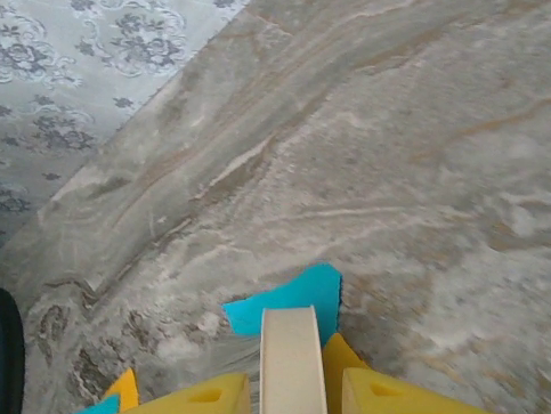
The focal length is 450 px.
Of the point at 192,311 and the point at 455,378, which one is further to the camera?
the point at 192,311

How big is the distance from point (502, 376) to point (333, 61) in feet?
0.56

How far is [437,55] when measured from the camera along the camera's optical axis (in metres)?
0.20

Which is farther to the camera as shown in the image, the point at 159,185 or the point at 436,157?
the point at 159,185

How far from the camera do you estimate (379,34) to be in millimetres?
221

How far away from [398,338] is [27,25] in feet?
0.94

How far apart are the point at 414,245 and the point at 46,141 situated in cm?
32.1

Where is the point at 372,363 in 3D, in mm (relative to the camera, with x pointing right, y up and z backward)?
(40, -64, -179)

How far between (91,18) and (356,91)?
0.598ft

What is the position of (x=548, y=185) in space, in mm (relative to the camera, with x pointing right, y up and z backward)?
(96, 8, -153)

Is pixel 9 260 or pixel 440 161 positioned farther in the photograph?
pixel 9 260

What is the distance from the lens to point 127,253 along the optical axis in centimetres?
32.3

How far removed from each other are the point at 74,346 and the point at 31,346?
7.9 cm

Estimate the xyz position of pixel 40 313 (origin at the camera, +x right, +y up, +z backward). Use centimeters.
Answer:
(-20.6, -9.3, -39.3)

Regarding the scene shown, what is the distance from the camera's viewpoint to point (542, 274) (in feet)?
0.48

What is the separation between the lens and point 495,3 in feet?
0.60

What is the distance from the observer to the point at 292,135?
0.799ft

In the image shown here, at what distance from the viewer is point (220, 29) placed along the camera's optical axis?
0.32m

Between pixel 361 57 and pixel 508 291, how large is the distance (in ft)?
0.44

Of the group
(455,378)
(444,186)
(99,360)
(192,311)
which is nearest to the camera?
(455,378)

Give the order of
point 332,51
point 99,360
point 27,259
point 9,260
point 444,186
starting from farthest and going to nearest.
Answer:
point 9,260 → point 27,259 → point 99,360 → point 332,51 → point 444,186

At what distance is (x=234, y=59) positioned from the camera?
29.6 centimetres

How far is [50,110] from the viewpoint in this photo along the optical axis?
34.7cm
